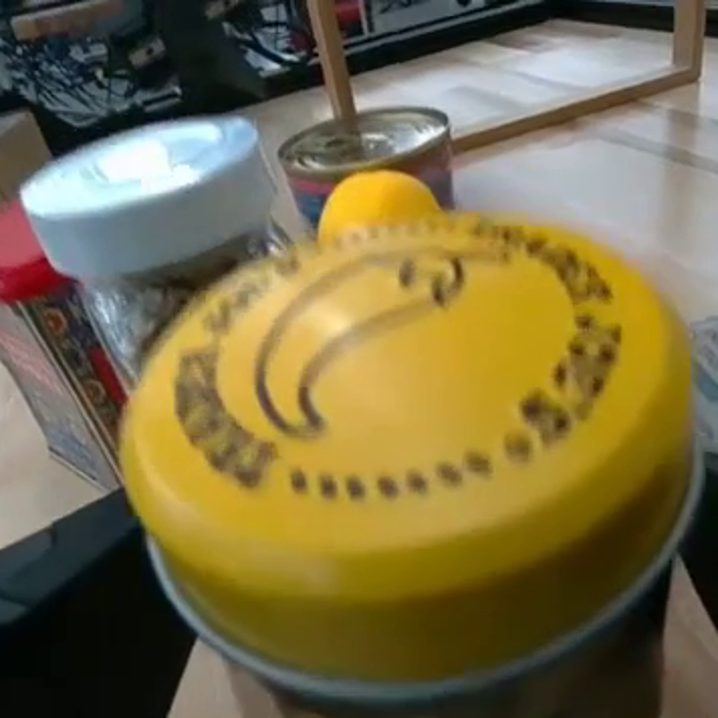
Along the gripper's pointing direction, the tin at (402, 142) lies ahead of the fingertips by 22.3 cm.
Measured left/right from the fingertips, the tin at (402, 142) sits 0.9 cm to the left.
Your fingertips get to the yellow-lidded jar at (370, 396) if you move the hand 1.3 cm to the left, 3.4 cm up and 4.6 cm back.
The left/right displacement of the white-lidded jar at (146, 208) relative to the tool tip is 5.2 cm to the left.
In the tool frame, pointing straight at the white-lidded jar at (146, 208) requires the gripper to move up.
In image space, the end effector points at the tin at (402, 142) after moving up.
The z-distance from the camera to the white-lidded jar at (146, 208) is 10.7 cm.
